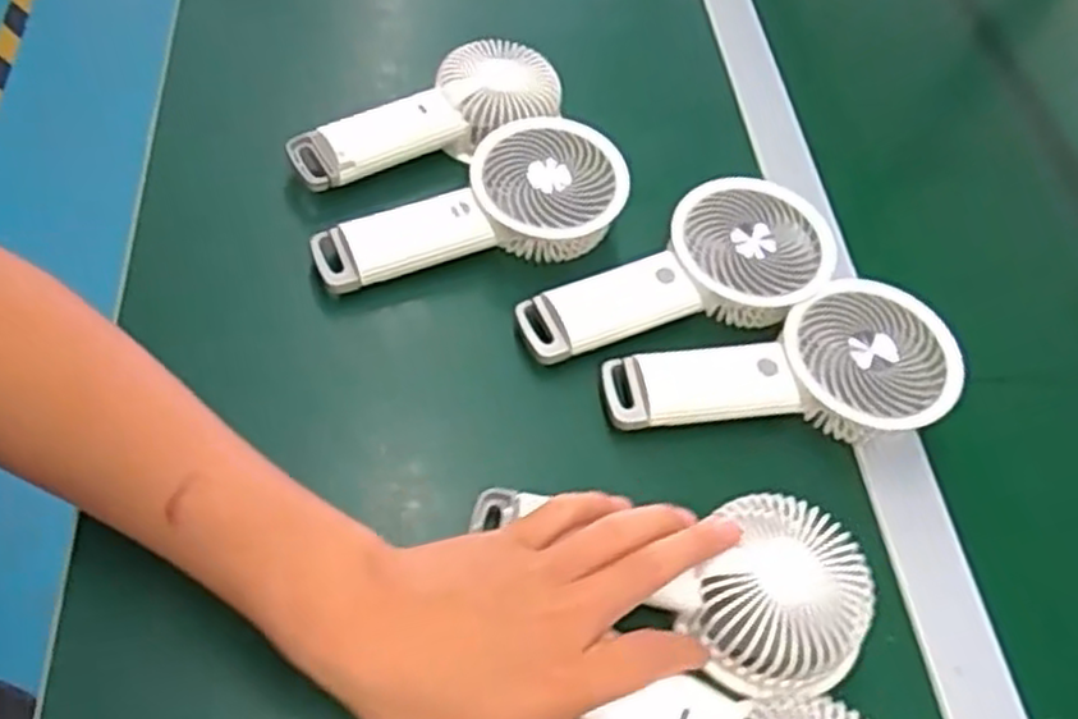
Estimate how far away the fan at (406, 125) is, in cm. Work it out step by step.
Endpoints: (298, 177), (549, 62)
True span ≈ 17.4 cm
Span in pixels = √((549 - 298)² + (177 - 62)²) = 276 px
Focal length ≈ 910 px
Depth = focal length · true span / span in pixels = 910 · 17.4 / 276 = 57.4 cm
